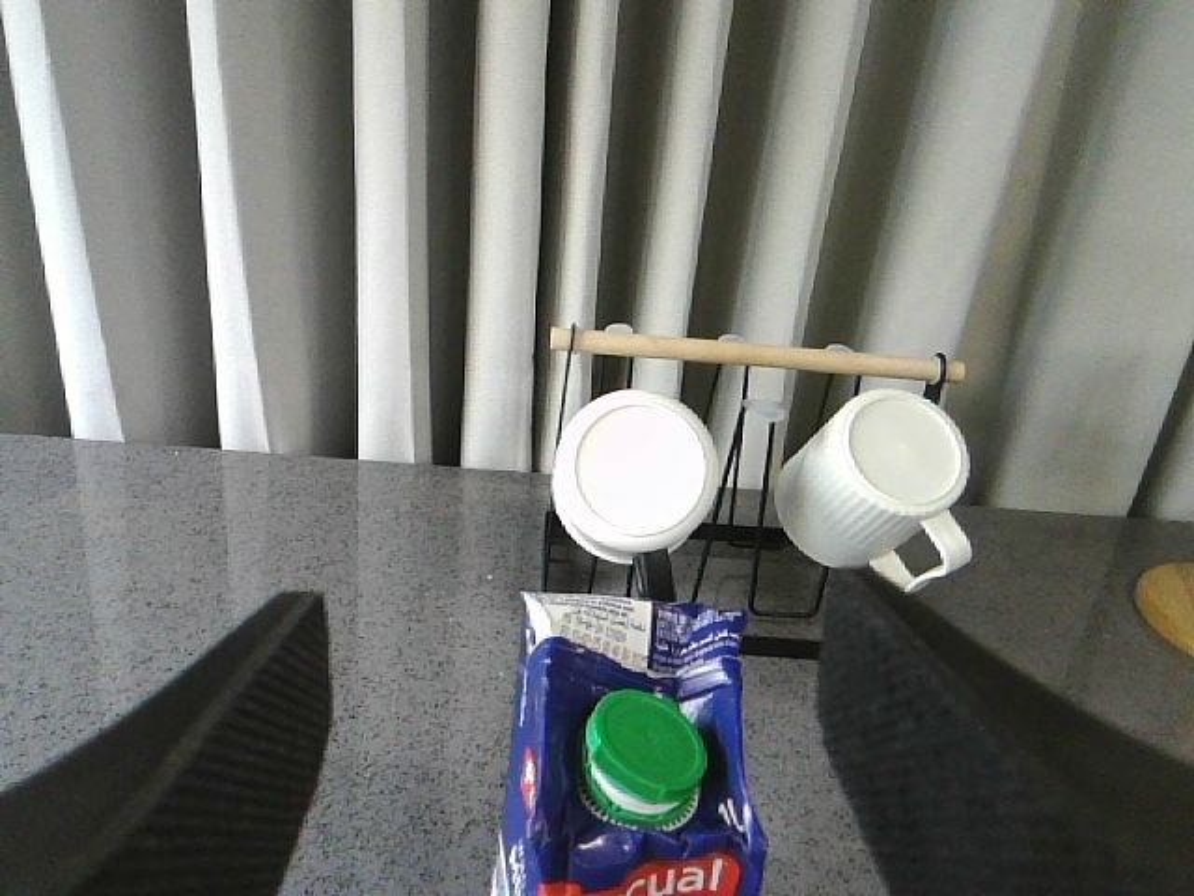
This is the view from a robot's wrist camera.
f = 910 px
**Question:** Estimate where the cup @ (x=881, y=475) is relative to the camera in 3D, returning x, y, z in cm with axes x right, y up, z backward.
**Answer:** (15.0, -3.6, -48.5)

